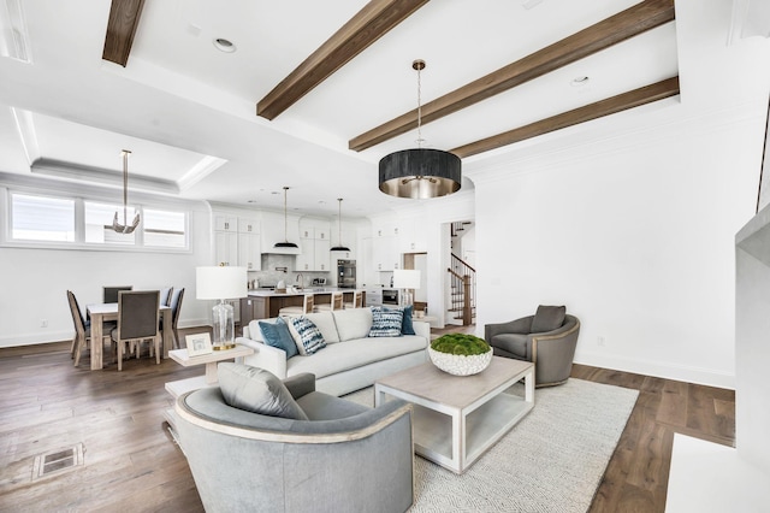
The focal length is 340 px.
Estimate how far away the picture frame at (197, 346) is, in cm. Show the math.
Opposite edges: (186, 347), (211, 342)
Actual size: about 22.0 cm
Size in the image = sqrt((211 - 186)^2 + (347 - 342)^2) = 25 px
Depth = focal length * actual size / size in the image = 340 * 22.0 / 25 = 299.2 cm
